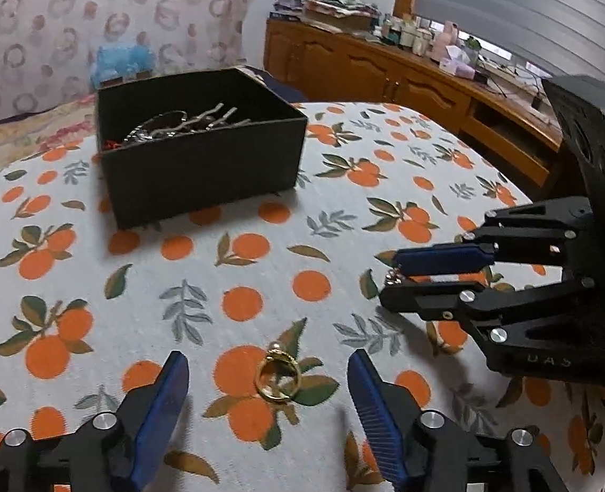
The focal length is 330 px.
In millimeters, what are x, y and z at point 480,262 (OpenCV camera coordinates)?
(98, 7, 160)

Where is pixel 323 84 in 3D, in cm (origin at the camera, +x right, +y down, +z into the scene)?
(14.0, -92.7, 171.2)

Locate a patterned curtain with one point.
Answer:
[58, 20]

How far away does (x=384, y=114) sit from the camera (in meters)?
0.395

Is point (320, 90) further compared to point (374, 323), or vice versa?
point (320, 90)

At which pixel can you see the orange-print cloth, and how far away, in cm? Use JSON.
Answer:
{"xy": [185, 285], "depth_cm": 16.2}

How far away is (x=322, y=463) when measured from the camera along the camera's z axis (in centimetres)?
11.2

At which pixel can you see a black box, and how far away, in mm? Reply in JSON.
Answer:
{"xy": [196, 152], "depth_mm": 171}

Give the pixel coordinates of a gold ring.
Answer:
[278, 380]

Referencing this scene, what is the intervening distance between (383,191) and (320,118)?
13.3 cm

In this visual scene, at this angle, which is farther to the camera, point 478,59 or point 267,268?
point 478,59

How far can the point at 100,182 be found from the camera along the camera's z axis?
209mm

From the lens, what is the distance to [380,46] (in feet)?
4.491

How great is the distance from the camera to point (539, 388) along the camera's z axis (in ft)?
0.497

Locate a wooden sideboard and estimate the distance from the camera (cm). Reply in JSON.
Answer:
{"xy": [402, 78], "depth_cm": 130.1}

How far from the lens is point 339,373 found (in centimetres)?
14.3

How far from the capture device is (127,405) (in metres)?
0.074

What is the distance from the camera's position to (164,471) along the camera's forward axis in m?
0.096

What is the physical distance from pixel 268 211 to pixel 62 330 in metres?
0.144

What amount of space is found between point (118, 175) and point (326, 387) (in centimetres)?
15.1

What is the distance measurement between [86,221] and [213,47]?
2.074m

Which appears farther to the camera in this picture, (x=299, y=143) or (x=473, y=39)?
(x=473, y=39)
